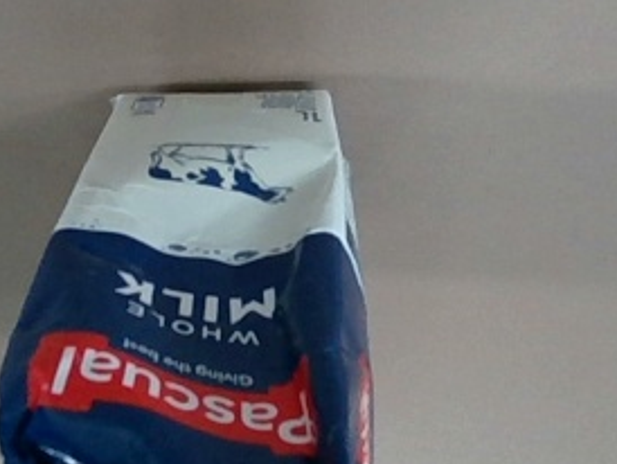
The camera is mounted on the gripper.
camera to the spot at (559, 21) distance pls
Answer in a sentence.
Relative to the camera, the spot at (559, 21) sits at a depth of 30.1 cm.
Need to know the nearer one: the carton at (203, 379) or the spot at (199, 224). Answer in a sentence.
Of the spot at (199, 224) and the carton at (203, 379), the one nearer the lens is the carton at (203, 379).
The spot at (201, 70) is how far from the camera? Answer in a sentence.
Seen from the camera, the spot at (201, 70) lies at a depth of 30.5 cm.
